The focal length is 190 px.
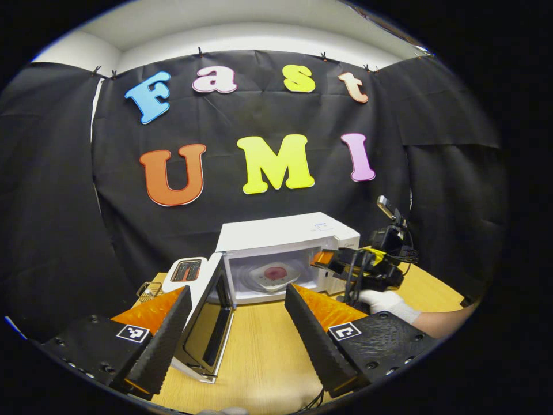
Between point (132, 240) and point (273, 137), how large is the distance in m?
0.902

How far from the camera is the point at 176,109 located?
2.237 feet

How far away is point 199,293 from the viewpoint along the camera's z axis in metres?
0.271

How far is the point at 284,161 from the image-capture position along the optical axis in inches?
34.35

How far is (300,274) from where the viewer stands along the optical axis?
62.4cm

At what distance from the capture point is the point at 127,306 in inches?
23.27

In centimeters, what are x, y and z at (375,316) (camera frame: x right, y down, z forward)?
(6.4, 7.1, 8.0)

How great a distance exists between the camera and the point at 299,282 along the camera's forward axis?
0.585 metres

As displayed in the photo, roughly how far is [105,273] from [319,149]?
4.202 feet

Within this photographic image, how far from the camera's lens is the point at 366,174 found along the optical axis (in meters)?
0.941

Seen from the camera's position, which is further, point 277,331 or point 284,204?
point 284,204

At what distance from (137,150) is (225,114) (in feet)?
1.541

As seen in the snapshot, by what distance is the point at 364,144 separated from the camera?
92.0 centimetres

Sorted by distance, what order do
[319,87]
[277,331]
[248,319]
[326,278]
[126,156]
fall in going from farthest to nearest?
[319,87], [126,156], [326,278], [248,319], [277,331]

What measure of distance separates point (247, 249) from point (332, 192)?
62.8cm

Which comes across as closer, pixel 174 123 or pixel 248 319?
pixel 248 319

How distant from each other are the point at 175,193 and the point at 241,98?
635 millimetres

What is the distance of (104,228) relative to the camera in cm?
56.6

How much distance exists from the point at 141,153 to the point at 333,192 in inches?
38.11

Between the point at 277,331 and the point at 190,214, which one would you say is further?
the point at 190,214

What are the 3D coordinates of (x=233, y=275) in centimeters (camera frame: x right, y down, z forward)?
(-14.4, 27.0, 59.0)

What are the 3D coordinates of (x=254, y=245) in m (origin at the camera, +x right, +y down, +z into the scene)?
(-0.055, 0.113, 0.465)

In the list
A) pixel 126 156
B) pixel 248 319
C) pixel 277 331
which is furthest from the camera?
pixel 126 156
